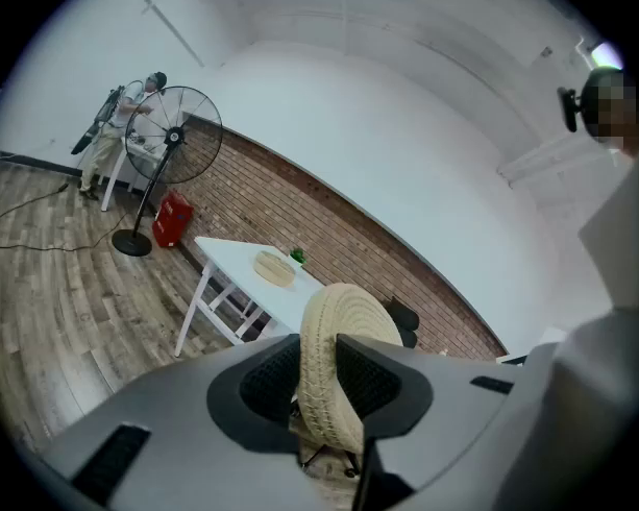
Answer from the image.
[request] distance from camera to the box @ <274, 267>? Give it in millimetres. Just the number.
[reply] 681
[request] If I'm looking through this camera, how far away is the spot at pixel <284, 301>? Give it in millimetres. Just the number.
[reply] 623
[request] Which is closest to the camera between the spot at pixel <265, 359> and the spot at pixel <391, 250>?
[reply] spot at pixel <265, 359>
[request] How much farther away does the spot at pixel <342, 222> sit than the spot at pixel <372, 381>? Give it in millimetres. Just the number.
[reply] 1217
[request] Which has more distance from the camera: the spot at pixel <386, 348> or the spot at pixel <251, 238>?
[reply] spot at pixel <251, 238>
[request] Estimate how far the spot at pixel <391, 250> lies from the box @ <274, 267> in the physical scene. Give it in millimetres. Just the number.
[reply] 986
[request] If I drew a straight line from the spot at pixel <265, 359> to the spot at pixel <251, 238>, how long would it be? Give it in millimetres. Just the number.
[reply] 1438
